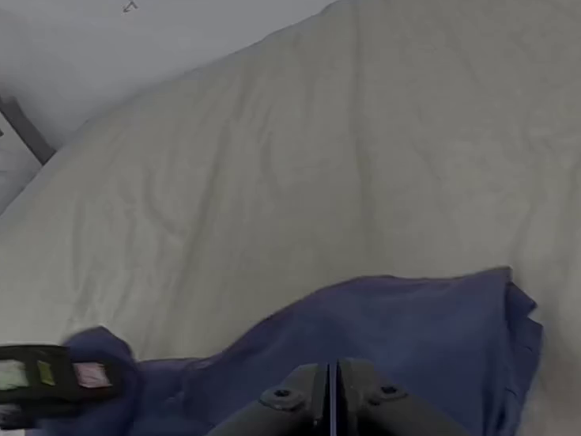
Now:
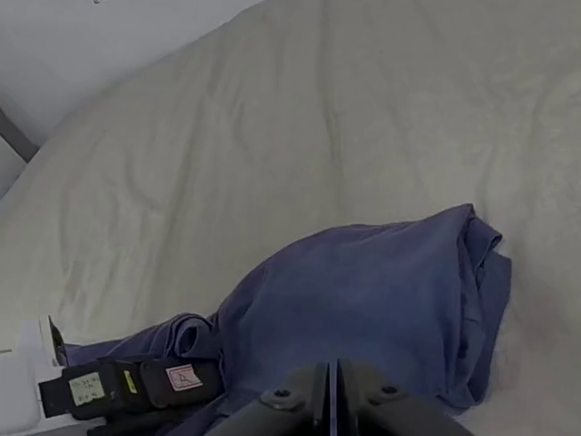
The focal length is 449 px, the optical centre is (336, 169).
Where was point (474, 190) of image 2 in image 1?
[509, 249]
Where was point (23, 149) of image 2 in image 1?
[40, 152]
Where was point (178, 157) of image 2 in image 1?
[201, 181]
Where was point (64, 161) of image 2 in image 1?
[82, 169]
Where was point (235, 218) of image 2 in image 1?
[258, 253]
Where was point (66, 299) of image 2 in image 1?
[75, 315]
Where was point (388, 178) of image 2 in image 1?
[420, 228]
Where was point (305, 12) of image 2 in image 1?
[338, 42]
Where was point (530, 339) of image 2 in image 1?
[556, 407]
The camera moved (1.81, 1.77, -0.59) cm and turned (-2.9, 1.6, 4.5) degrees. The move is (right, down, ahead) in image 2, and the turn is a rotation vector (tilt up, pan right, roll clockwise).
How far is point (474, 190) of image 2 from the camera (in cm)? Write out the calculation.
Match in image 1: (509, 249)
Lens distortion: too large to triangulate
Depth ≈ 32.0 cm
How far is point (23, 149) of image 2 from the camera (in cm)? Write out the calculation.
Match in image 1: (40, 152)
Lens distortion: too large to triangulate
Depth ≈ 144.9 cm
